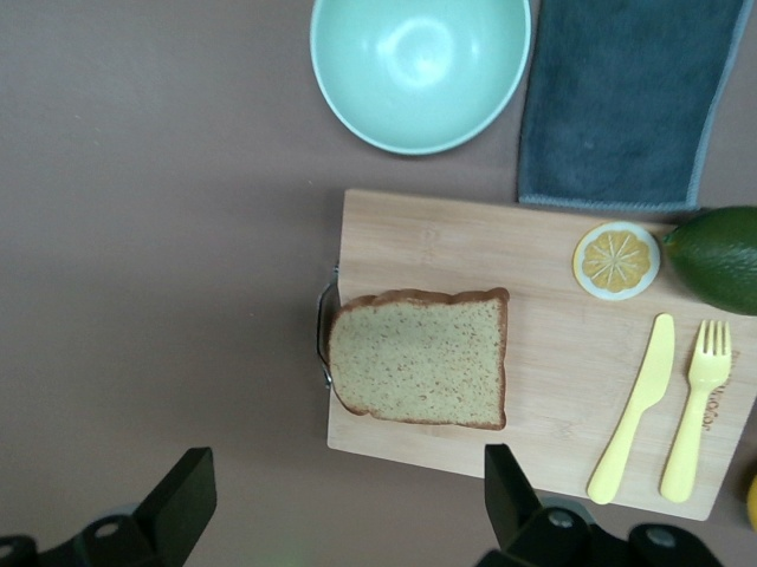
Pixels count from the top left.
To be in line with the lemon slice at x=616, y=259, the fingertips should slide 18.2 centimetres right.
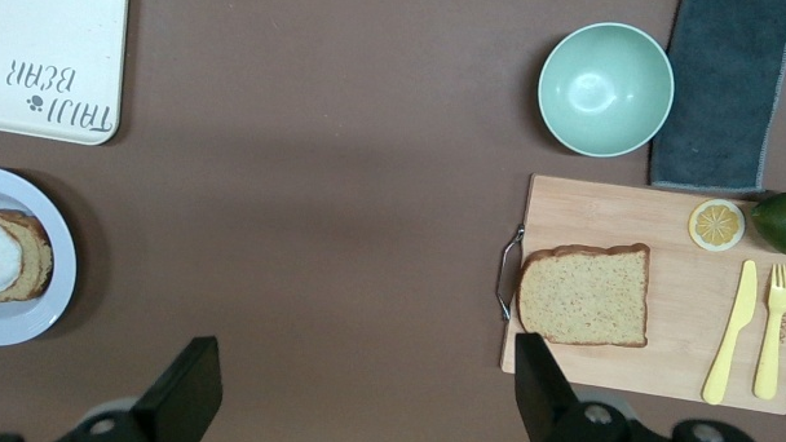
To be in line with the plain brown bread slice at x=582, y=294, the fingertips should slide 21.2 centimetres right.
